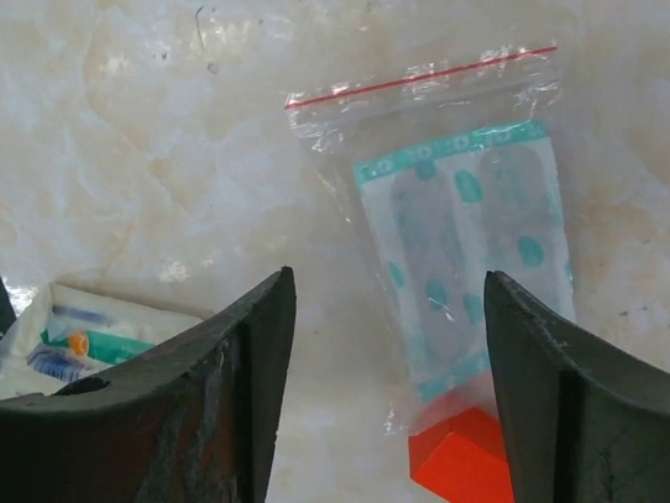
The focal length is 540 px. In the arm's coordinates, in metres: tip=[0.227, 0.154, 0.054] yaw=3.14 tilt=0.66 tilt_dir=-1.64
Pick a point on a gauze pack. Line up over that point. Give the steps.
Gauze pack: pixel (430, 143)
Spot straight below the gripper: (386, 253)
Error right in the image ≈ 0.015 m
Error up in the image ≈ 0.035 m
Image right, in the arm's axes = (cos(yaw), sin(yaw)) = (cos(3.14), sin(3.14)) = (-1.000, 0.002)
Image up, in the arm's axes = (-sin(yaw), cos(yaw)) = (-0.002, -1.000)
Move = error right × image right + error up × image up = 0.015 × (-1.000, 0.002) + 0.035 × (-0.002, -1.000) = (-0.015, -0.035) m
Target = tip + move = (0.227, 0.154) + (-0.015, -0.035) = (0.212, 0.119) m
Length of the move = √((-0.015)² + (-0.035)²) = 0.038 m
Lined up to begin with (within 0.02 m)? 0.038 ≥ 0.02, so no
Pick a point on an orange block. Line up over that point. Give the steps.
Orange block: pixel (459, 466)
Spot straight below the gripper: (386, 253)
Error right in the image ≈ 0.024 m
Error up in the image ≈ -0.074 m
Image right, in the arm's axes = (cos(yaw), sin(yaw)) = (cos(3.14), sin(3.14)) = (-1.000, 0.002)
Image up, in the arm's axes = (-sin(yaw), cos(yaw)) = (-0.002, -1.000)
Move = error right × image right + error up × image up = 0.024 × (-1.000, 0.002) + (-0.074) × (-0.002, -1.000) = (-0.024, 0.074) m
Target = tip + move = (0.227, 0.154) + (-0.024, 0.074) = (0.203, 0.228) m
Length of the move = √((-0.024)² + 0.074²) = 0.078 m
Lined up to begin with (within 0.02 m)? 0.078 ≥ 0.02, so no
